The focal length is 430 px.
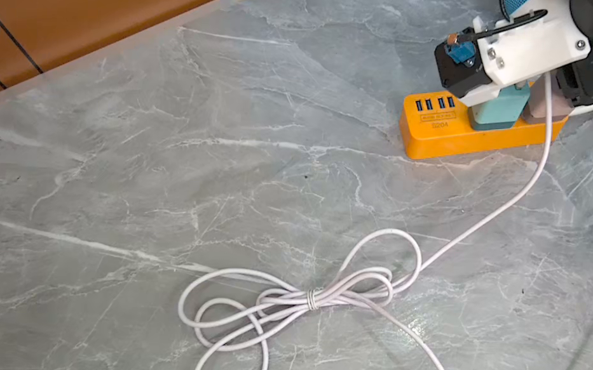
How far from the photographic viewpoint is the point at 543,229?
35.7 centimetres

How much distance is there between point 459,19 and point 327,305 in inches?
13.66

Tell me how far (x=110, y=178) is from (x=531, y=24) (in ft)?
1.193

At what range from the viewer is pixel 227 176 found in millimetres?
417

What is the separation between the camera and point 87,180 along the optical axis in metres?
0.429

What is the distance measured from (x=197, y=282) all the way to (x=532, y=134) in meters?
0.328

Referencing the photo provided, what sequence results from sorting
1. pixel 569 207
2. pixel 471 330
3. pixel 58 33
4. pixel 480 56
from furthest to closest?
pixel 58 33 → pixel 569 207 → pixel 471 330 → pixel 480 56

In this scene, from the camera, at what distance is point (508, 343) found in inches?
12.38

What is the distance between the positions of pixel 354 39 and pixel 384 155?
14.2 cm

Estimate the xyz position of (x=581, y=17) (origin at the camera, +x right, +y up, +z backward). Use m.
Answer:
(0.177, 0.099, -0.248)

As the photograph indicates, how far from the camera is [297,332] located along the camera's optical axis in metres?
0.342

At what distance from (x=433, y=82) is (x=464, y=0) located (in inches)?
4.96

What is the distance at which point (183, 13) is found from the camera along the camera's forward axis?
21.62 inches

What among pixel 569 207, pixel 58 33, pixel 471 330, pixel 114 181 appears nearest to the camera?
pixel 471 330

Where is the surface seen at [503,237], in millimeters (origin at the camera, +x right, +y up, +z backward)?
(189, -44, -358)

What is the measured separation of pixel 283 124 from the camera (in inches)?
17.29

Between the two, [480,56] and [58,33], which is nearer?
[480,56]

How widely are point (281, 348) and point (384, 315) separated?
0.086m

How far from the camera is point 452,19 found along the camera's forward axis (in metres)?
0.487

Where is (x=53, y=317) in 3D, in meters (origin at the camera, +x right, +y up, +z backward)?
(-0.182, -0.100, -0.373)

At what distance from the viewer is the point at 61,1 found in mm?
482

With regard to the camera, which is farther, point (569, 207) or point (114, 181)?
point (114, 181)

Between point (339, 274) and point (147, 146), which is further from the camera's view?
point (147, 146)
